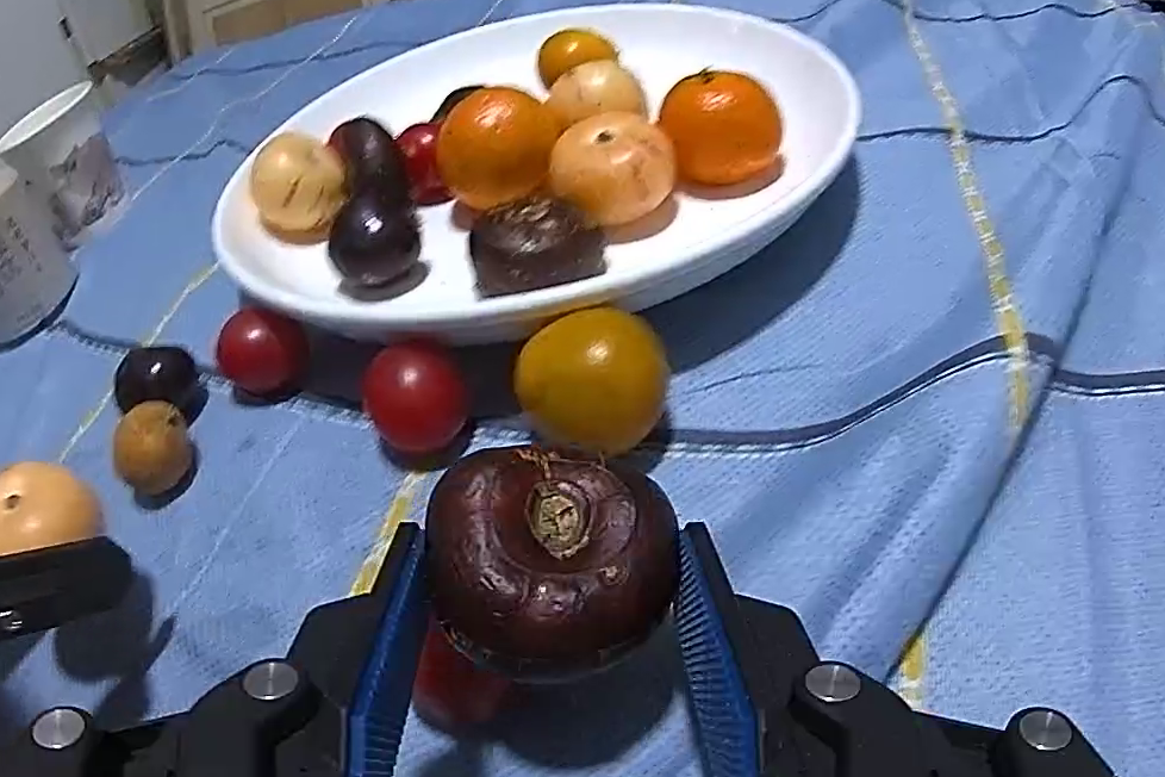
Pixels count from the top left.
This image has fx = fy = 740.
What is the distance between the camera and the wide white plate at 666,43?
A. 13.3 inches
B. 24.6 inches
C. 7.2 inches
A. 13.3 inches
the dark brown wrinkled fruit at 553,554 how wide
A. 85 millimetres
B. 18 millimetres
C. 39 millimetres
C. 39 millimetres
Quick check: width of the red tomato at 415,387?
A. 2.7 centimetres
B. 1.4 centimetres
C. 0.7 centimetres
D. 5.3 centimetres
A. 2.7 centimetres
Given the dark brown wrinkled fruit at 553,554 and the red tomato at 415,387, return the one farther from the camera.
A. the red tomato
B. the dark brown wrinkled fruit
A. the red tomato
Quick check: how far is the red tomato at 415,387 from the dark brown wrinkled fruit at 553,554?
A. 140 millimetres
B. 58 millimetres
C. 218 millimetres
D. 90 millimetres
D. 90 millimetres
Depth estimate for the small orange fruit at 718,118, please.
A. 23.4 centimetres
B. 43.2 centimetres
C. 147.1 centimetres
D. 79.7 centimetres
A. 23.4 centimetres
